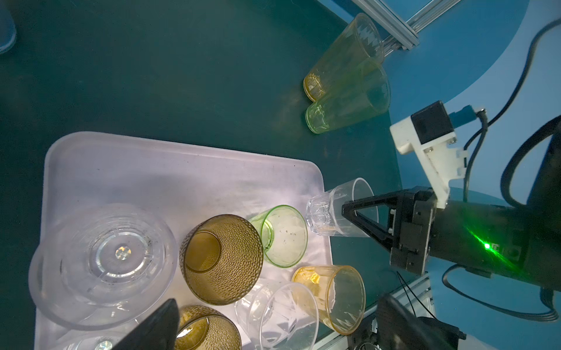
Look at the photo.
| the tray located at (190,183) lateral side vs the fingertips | Left |
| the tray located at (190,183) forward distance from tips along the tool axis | 17.8 cm |
